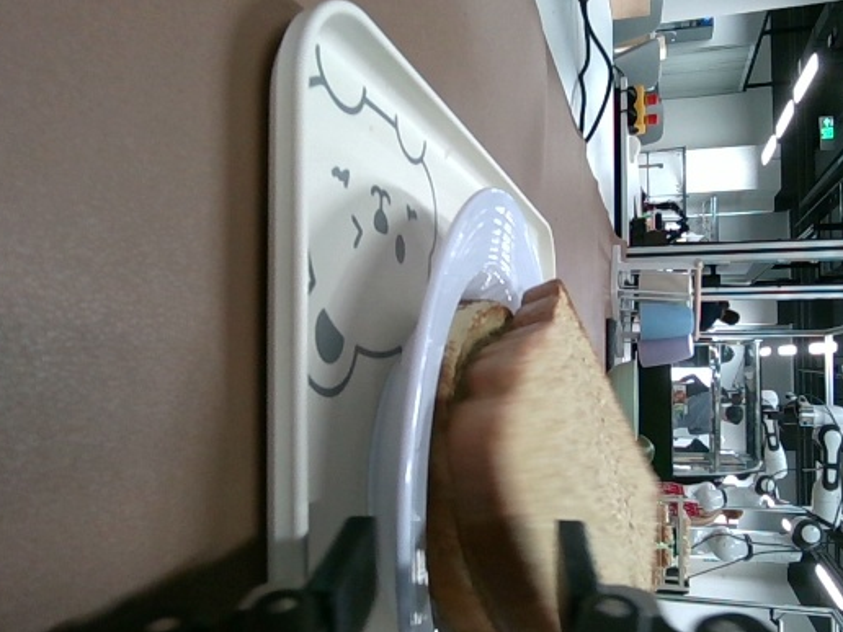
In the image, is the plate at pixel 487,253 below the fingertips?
no

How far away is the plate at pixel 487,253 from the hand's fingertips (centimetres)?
~11.5 centimetres

